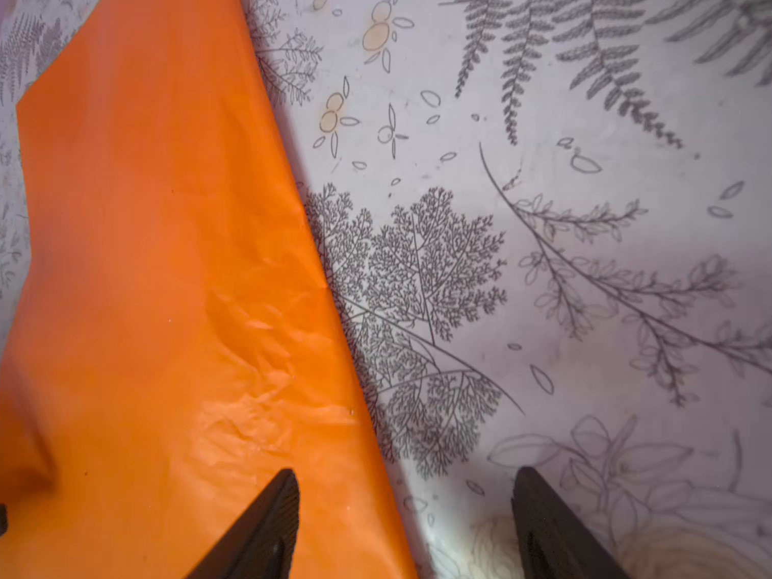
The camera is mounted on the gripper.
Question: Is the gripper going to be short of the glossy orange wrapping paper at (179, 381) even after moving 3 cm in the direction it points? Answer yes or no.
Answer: Yes.

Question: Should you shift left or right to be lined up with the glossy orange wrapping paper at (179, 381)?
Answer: Left.

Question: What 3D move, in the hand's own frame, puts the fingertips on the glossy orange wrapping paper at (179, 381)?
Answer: 10.8 cm left, 2.3 cm down, 7.0 cm forward.

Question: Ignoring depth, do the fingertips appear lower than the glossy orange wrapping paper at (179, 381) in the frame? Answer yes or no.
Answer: Yes.

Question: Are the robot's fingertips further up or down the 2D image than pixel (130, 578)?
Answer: Up.

